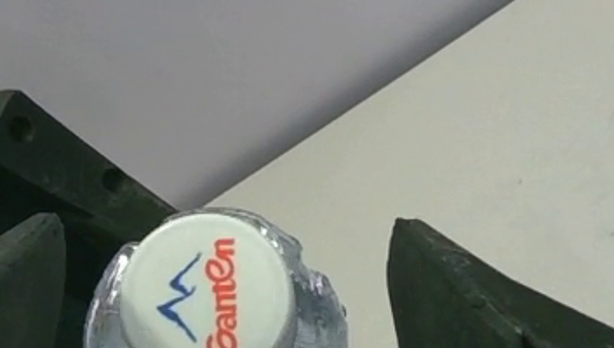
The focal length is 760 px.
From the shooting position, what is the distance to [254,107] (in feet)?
2.569

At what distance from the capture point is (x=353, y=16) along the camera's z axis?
779mm

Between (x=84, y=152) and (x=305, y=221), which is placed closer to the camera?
(x=84, y=152)

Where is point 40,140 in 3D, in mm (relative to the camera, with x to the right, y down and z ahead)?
(-77, -10, 211)

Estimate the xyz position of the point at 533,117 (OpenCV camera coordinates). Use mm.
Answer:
(225, -58, 778)

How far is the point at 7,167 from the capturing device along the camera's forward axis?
203 mm

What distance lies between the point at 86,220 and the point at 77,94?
47.2 centimetres

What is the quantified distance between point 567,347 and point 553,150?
696 millimetres

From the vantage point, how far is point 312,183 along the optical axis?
31.65 inches

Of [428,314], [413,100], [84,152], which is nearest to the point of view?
[428,314]

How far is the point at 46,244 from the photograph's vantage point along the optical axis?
5.09 inches

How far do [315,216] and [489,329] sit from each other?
2.249 ft

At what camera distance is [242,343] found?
0.410 feet

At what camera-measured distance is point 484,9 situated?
2.894ft

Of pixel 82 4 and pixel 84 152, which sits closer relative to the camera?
pixel 84 152

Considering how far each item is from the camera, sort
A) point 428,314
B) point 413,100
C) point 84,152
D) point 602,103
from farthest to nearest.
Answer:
point 413,100 > point 602,103 > point 84,152 > point 428,314

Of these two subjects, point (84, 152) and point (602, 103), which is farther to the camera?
point (602, 103)

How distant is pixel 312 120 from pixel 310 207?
0.356 feet

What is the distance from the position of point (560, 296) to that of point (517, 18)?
0.343 metres

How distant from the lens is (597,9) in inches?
32.92

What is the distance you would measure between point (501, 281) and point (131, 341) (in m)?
0.061

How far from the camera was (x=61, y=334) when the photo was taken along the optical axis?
9.02 inches

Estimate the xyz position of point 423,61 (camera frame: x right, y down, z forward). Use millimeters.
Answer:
(130, -128, 868)
